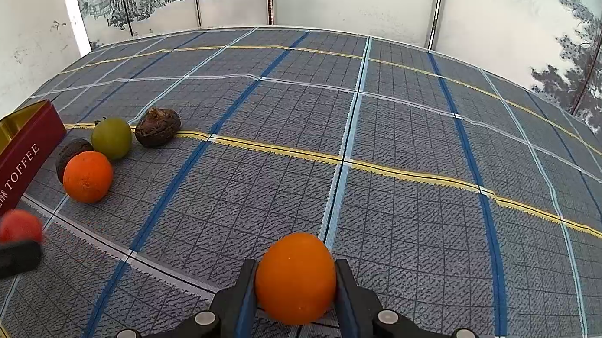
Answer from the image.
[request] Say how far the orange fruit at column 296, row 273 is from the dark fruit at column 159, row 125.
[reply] approx. 0.160 m
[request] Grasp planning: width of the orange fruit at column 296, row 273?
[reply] approx. 0.032 m
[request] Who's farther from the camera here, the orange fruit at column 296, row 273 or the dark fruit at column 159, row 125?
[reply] the dark fruit
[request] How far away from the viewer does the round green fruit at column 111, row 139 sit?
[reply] approx. 0.167 m
